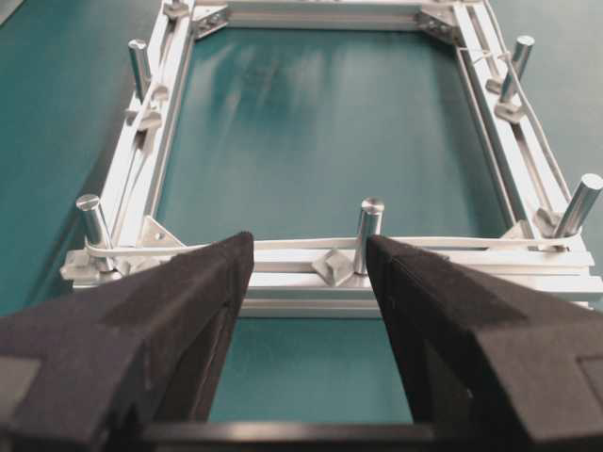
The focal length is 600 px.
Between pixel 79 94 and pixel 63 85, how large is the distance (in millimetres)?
21

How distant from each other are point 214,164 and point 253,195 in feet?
0.145

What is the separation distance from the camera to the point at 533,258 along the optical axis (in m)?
0.359

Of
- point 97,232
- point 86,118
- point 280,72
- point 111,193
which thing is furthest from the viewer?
point 280,72

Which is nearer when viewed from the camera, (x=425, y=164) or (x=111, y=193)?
(x=111, y=193)

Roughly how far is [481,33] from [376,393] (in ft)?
1.198

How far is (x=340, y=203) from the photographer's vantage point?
0.422 m

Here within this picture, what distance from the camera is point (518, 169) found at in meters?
0.417

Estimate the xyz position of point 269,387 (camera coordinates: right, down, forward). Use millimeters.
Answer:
(-11, 90, 327)

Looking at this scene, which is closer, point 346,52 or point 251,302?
point 251,302

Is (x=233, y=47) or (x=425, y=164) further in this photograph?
(x=233, y=47)

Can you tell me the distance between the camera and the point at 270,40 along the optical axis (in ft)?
1.862

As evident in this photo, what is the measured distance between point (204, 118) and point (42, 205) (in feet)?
0.473

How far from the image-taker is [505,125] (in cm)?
44.7

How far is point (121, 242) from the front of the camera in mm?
368

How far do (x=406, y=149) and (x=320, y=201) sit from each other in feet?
0.294

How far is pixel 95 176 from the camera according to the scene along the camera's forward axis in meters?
0.436

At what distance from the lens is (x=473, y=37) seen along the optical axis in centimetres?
53.8

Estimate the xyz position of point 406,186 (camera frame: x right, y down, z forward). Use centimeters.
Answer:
(8.4, -2.6, 43.5)

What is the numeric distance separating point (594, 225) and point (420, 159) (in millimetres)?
129

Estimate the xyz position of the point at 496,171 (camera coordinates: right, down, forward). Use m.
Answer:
(0.149, -0.037, 0.435)

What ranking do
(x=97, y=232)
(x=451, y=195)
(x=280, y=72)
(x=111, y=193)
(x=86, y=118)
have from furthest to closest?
(x=280, y=72), (x=86, y=118), (x=451, y=195), (x=111, y=193), (x=97, y=232)

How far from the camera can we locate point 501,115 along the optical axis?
0.451 metres
